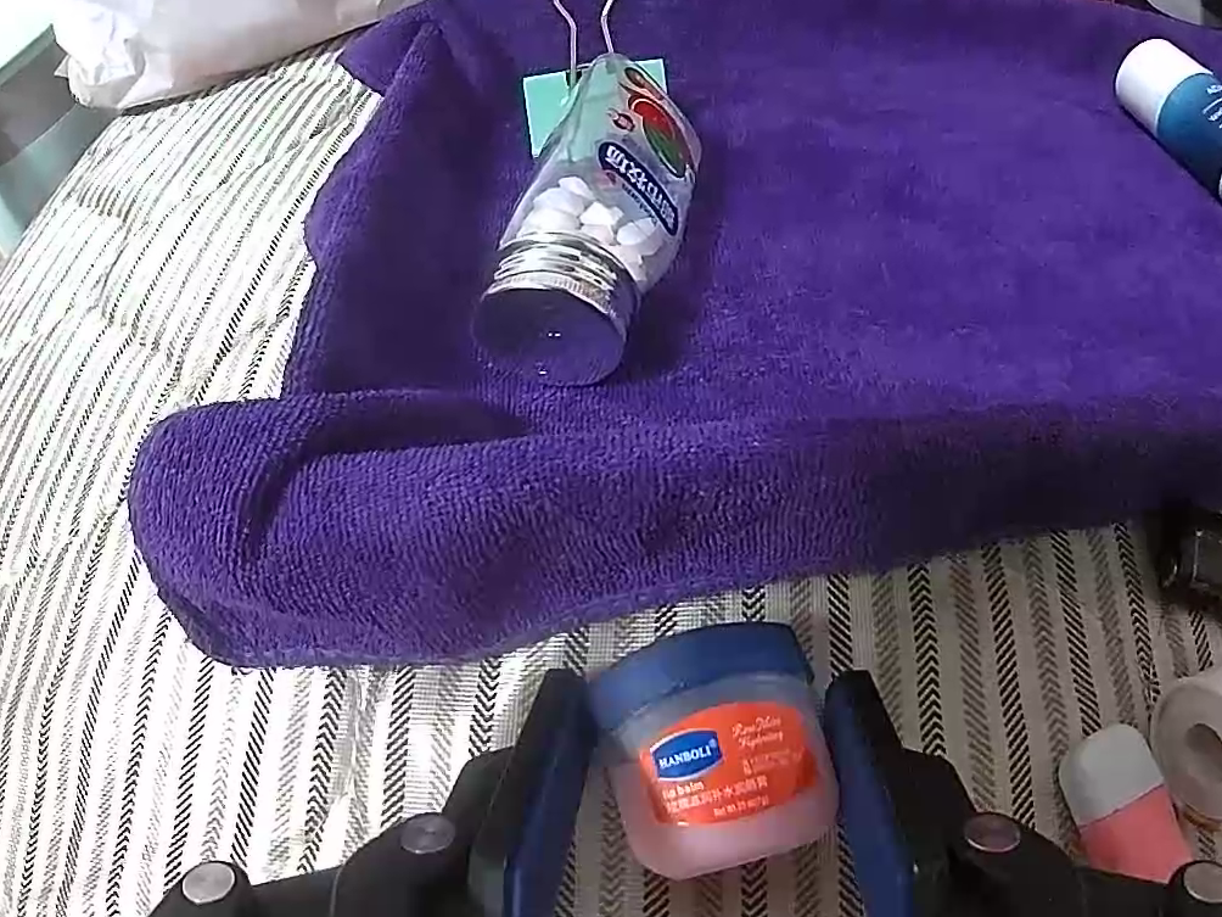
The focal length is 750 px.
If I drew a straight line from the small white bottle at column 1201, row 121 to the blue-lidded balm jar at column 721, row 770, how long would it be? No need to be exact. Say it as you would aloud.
twenty-five centimetres
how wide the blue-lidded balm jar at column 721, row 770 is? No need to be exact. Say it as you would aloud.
three centimetres
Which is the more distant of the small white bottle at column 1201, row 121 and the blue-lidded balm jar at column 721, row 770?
the small white bottle
